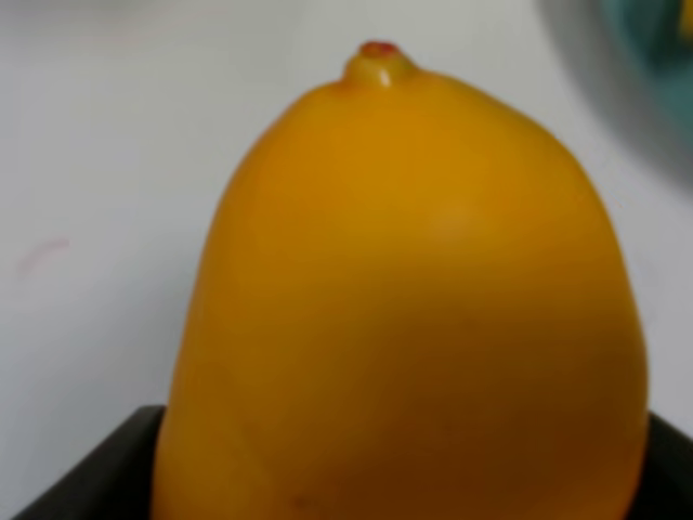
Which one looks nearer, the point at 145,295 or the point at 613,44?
the point at 613,44

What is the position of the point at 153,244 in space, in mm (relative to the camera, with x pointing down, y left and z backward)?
(-9, 90, -298)

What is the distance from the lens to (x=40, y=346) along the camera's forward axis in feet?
1.069

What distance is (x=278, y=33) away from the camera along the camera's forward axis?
0.258m

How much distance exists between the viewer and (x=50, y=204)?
30.2cm

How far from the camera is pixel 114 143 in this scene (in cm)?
28.7

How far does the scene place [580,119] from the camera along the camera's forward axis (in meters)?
0.247

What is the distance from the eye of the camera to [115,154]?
0.288 m

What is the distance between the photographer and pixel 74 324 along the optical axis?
31.8cm

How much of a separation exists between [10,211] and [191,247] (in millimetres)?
89

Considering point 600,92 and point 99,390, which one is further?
point 99,390

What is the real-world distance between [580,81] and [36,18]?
0.221 m

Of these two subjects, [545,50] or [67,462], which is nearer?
[545,50]

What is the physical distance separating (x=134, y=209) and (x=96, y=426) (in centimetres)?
11.6

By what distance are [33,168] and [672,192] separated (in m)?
0.269

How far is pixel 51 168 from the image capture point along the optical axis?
0.972 feet

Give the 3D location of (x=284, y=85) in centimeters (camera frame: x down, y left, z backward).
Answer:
(-7.2, 2.7, -26.4)

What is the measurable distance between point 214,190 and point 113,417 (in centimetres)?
13.1

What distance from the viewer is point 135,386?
321mm

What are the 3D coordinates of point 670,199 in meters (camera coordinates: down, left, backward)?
(-0.024, -0.120, -0.250)

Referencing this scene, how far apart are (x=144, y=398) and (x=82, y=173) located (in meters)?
0.110
